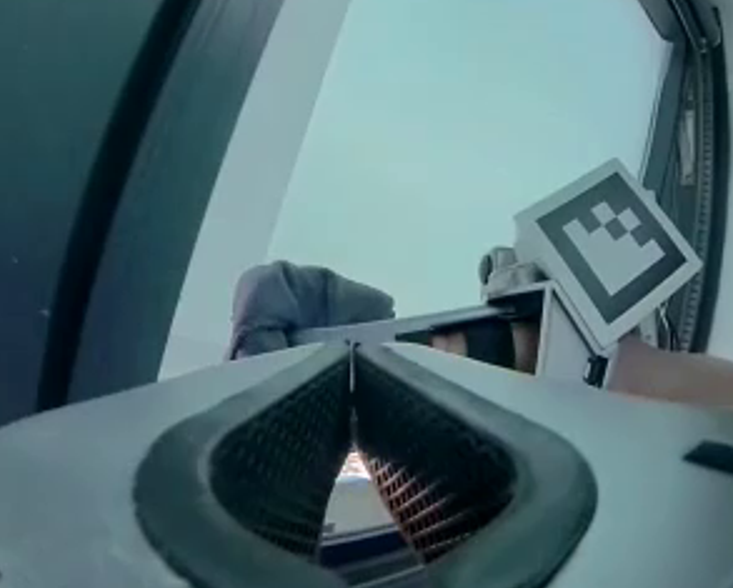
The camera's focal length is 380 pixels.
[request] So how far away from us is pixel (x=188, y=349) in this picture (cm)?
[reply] 33.3 cm, roughly.
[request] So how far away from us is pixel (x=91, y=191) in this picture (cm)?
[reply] 8.4 cm from the camera.
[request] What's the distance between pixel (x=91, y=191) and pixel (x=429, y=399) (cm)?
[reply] Looks like 9.8 cm.
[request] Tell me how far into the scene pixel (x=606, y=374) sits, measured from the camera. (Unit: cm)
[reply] The depth is 14.4 cm.
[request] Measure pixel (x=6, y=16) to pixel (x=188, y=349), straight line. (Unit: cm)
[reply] approx 30.9 cm
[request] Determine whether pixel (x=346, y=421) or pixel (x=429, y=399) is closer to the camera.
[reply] The closer one is pixel (x=429, y=399).
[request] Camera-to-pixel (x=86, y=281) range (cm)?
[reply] About 11.0 cm.
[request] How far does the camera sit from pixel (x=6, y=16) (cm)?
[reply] Its depth is about 5.4 cm.
